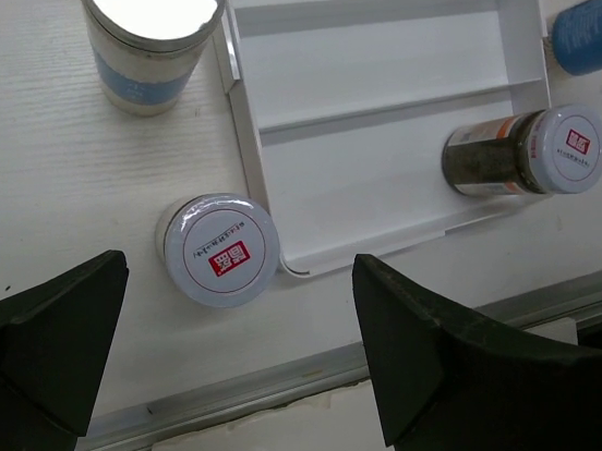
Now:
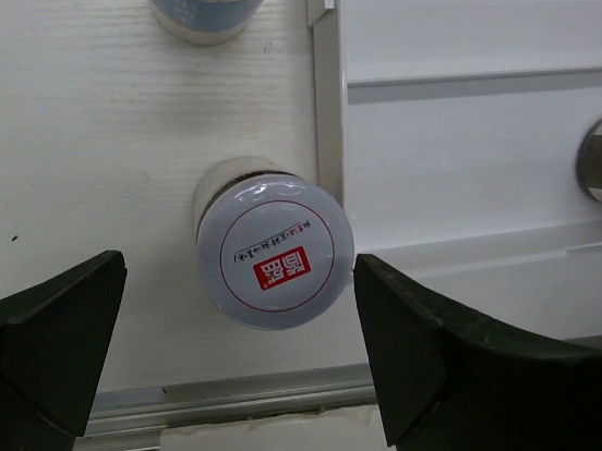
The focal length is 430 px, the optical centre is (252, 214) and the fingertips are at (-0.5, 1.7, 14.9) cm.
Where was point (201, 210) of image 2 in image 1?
[163, 238]
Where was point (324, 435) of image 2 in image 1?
[294, 425]
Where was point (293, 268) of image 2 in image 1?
[237, 257]
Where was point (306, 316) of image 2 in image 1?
[253, 293]
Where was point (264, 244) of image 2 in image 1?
[214, 242]
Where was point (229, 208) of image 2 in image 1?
[184, 220]
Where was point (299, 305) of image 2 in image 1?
[246, 285]
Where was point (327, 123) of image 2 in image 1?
[250, 161]
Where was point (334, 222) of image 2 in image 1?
[262, 221]
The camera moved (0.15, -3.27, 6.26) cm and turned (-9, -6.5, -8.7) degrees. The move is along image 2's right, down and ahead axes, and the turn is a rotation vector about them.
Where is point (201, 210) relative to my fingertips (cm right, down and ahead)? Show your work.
Same point in image 1: (163, 238)
Lens distortion: small
Corrected for the turn = (163, 238) rotated by (9, 6.5, 8.7) degrees = (215, 161)
Shift in y = 161 - 210 = -49 px
Pixels from centre = 161 - 214 = -53 px
Depth = (focal length * move down - pixels from centre * move ahead) / shift = (430 * (-3.27) - (-53) * 6.26) / (-49) = (-1406.1 - (-331.78)) / (-49) = -1074.32 / (-49) = 21.9 cm
Right of the camera = (x - centre x) * depth / focal length = (201 - 252) * 21.9 / 430 = -2.6 cm
Down from the camera = (y - centre y) * depth / focal length = (210 - 214) * 21.9 / 430 = -0.2 cm
From the fingertips = (right, down, depth) - fingertips = (-2.6, -0.2, 21.9) - (-0.5, 1.7, 14.9) = (-2.1, -1.9, 7.0) cm
Is that point where the fingertips would close? no
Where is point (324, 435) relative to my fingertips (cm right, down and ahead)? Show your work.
Same point in image 1: (294, 425)
Lens distortion: small
Corrected for the turn = (294, 425) rotated by (9, 6.5, 8.7) degrees = (314, 356)
Shift in y = 356 - 435 = -79 px
Pixels from centre = 356 - 214 = 142 px
Depth = (focal length * move down - pixels from centre * move ahead) / shift = (430 * (-3.27) - 142 * 6.26) / (-79) = (-1406.1 - 888.92) / (-79) = -2295.02 / (-79) = 29.1 cm
Right of the camera = (x - centre x) * depth / focal length = (324 - 252) * 29.1 / 430 = 4.9 cm
Down from the camera = (y - centre y) * depth / focal length = (435 - 214) * 29.1 / 430 = 15.0 cm
From the fingertips = (right, down, depth) - fingertips = (4.9, 15.0, 29.1) - (-0.5, 1.7, 14.9) = (5.4, 13.3, 14.2) cm
Is that point where the fingertips would close? no
